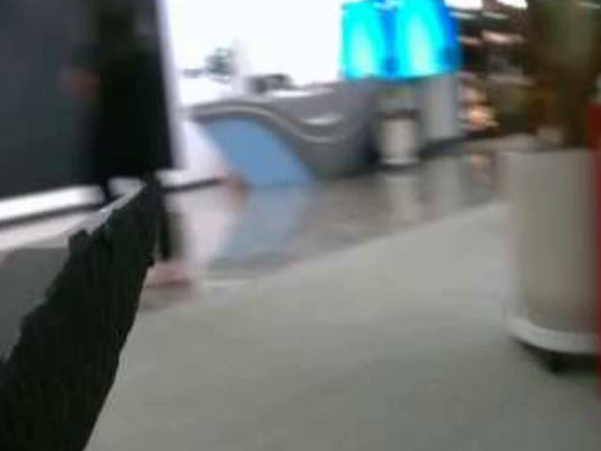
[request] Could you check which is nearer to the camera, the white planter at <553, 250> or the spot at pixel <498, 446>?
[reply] spot at pixel <498, 446>
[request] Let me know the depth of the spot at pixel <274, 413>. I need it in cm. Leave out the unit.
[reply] 165.5
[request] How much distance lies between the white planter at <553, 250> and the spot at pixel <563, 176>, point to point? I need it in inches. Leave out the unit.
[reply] 6.2
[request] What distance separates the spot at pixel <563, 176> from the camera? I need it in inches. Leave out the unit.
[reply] 56.8
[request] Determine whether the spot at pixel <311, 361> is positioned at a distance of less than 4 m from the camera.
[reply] Yes
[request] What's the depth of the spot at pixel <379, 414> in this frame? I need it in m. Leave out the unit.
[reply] 1.524
